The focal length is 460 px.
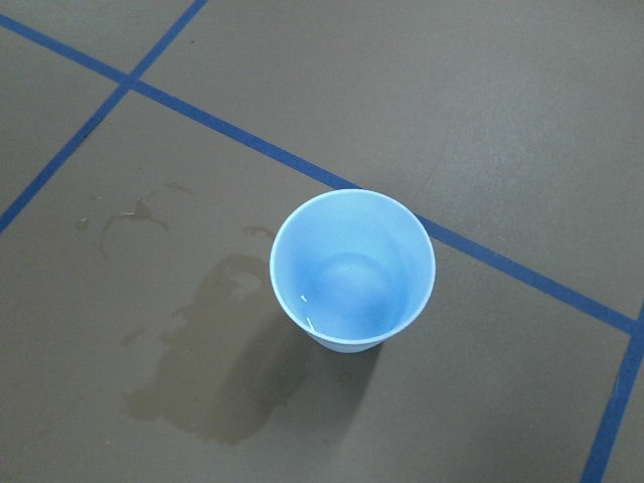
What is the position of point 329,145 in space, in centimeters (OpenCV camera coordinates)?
(0.5, -6.8, 33.5)

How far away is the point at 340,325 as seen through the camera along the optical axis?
28.2cm

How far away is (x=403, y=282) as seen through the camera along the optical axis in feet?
0.873

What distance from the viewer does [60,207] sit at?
0.326m

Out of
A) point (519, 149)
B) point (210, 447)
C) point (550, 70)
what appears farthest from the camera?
point (550, 70)

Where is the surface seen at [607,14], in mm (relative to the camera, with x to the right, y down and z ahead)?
(226, -179, 365)

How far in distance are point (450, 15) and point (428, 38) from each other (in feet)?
0.099

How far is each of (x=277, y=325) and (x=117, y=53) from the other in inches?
10.25

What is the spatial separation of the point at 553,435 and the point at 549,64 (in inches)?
10.34

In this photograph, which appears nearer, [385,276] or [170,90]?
[385,276]

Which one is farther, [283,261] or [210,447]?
[210,447]

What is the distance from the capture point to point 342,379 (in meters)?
0.275

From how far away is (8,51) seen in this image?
0.381 m

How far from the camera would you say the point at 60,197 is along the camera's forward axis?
1.078 ft

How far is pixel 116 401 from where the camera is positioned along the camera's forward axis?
0.276m

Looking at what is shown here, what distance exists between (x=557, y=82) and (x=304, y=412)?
296mm

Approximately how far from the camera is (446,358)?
27.7cm

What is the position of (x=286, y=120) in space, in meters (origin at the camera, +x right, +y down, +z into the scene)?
(-0.027, -0.089, 0.344)

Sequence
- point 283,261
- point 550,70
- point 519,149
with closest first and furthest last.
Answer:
point 283,261 < point 519,149 < point 550,70

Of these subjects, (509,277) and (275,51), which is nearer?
(509,277)

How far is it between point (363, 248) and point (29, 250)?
0.227 metres

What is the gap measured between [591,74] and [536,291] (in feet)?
0.586

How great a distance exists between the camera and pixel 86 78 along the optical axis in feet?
1.202
